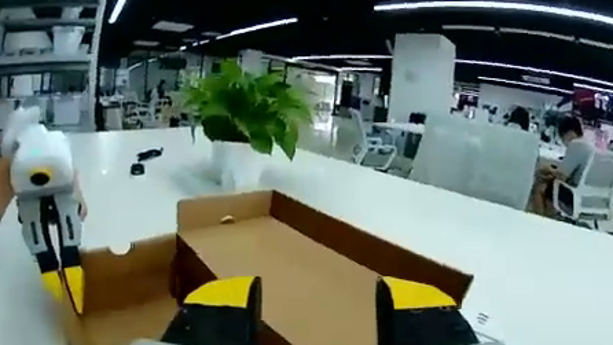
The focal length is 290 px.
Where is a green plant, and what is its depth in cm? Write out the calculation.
Location: (238, 106)
Edge pixels: (238, 141), (256, 76)
Apparent size = sqrt((256 - 238)**2 + (141 - 76)**2) = 67 px
True size ~ 17.2 cm
Distance from the camera = focal length * true size / apparent size = 290 * 17.2 / 67 = 74.4 cm
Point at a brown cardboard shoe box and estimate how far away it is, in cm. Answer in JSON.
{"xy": [318, 264], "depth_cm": 30.3}
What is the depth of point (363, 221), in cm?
62.9
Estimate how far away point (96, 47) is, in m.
1.725
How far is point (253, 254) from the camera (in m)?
0.304
